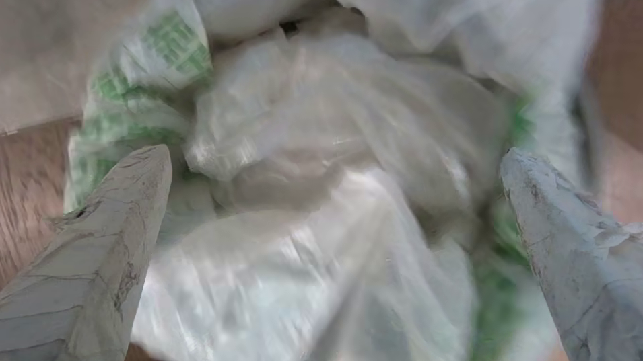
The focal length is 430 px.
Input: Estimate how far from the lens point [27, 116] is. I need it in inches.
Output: About 19.1 inches.
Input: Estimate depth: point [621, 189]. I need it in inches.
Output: About 17.6 inches.
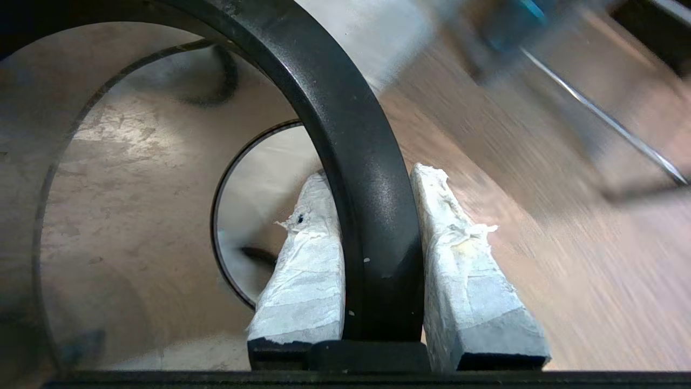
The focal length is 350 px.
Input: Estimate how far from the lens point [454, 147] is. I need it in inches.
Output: About 33.5 inches.
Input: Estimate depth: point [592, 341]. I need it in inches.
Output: About 31.9 inches.
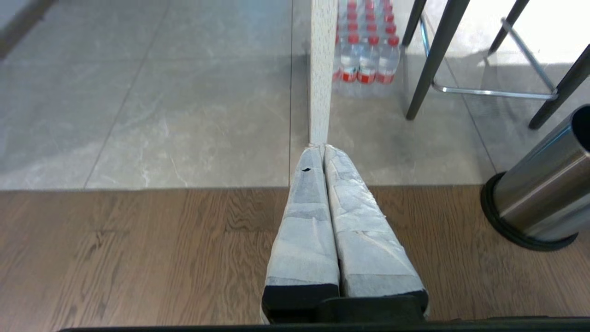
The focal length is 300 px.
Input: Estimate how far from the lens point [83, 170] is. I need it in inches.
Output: About 36.8 inches.
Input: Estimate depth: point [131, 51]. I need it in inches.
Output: About 50.9 inches.
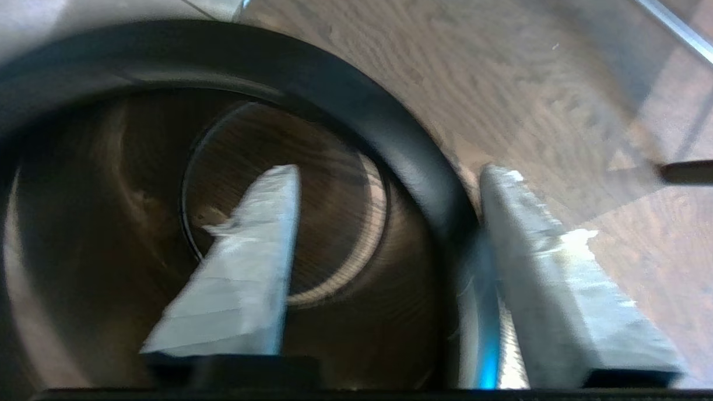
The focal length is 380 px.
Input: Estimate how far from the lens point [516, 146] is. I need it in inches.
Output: About 22.2 inches.
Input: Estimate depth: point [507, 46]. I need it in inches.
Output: About 22.1 inches.
